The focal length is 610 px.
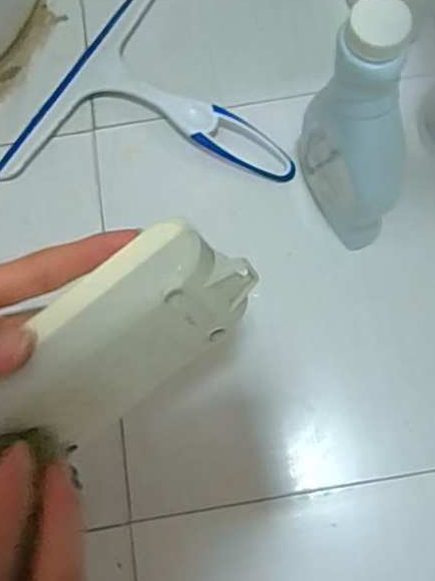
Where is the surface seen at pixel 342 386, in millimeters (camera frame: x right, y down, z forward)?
(89, 67, 433)

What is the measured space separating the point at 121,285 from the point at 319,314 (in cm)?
23.5

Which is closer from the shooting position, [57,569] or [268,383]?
[57,569]

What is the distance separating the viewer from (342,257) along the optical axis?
45.4 cm

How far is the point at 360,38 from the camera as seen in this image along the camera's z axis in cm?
27.7

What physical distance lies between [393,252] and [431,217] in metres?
0.042

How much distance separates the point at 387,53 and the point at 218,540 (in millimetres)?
322

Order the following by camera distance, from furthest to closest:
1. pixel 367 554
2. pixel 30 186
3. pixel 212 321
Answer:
1. pixel 30 186
2. pixel 367 554
3. pixel 212 321

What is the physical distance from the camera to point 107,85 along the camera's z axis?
501 millimetres

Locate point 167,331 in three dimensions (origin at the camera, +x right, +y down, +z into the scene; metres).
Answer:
(-0.020, 0.016, 0.249)

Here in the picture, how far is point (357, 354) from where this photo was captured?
0.436 m

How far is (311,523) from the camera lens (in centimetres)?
41.5

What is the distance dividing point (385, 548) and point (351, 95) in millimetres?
292

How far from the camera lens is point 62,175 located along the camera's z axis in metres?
0.498

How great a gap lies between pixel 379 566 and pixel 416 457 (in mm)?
73

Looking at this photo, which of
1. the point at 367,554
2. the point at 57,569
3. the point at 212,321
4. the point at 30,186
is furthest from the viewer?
the point at 30,186

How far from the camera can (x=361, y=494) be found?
1.360 feet

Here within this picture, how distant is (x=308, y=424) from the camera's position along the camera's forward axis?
42.9cm

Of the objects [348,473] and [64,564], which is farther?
[348,473]

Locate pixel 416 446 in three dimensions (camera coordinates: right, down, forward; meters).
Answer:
(0.137, 0.106, 0.421)

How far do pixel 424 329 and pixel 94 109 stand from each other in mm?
318

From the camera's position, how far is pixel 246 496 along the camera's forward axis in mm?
423

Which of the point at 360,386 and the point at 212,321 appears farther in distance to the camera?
the point at 360,386
